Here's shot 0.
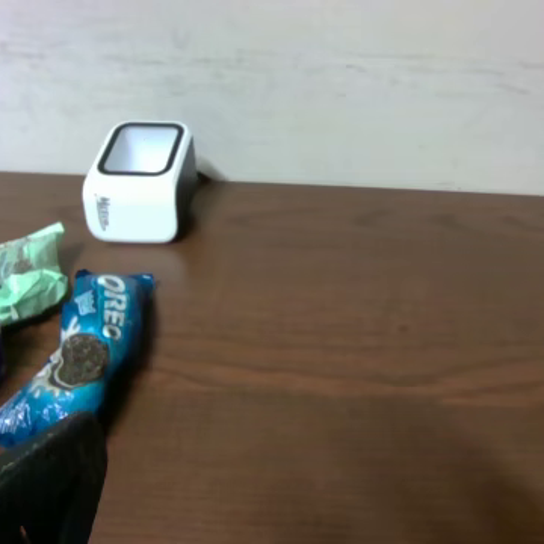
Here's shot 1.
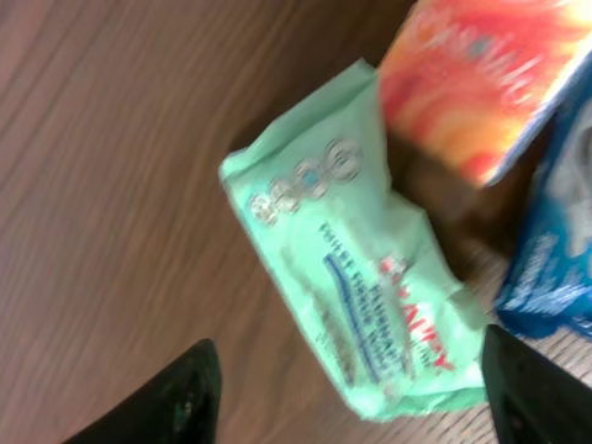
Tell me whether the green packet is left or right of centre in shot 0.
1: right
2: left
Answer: 2
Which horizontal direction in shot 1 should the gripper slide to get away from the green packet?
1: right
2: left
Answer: 2
